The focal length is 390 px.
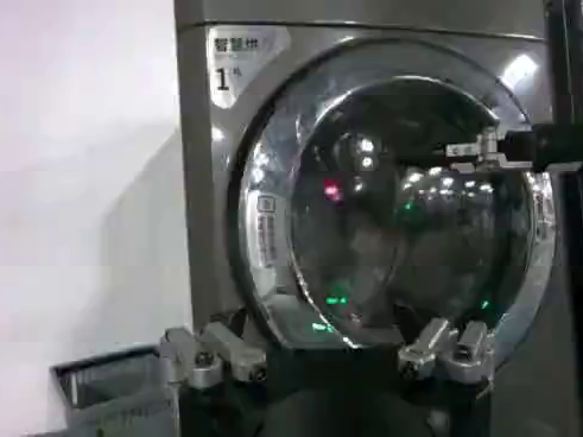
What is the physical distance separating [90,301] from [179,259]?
0.312 m

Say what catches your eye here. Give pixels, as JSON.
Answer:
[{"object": "door", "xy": [390, 239]}]

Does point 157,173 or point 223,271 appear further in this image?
point 157,173

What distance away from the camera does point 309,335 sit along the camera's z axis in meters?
0.577

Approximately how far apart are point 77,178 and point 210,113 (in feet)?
3.095

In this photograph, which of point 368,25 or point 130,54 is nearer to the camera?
point 368,25

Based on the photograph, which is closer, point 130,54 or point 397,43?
point 397,43

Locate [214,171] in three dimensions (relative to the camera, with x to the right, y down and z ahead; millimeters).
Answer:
(-112, -69, 577)

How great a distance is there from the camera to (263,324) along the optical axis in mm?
572

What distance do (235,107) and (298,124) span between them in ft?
0.318

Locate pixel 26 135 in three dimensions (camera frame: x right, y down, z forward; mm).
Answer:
(-852, -266, 1278)

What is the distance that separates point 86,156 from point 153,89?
321 millimetres

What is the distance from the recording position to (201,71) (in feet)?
1.886

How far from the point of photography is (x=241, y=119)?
0.581 meters

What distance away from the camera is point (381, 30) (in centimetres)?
62.5

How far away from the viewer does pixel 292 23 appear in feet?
1.935

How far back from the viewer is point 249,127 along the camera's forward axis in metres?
0.583

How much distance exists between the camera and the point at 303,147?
23.81 inches
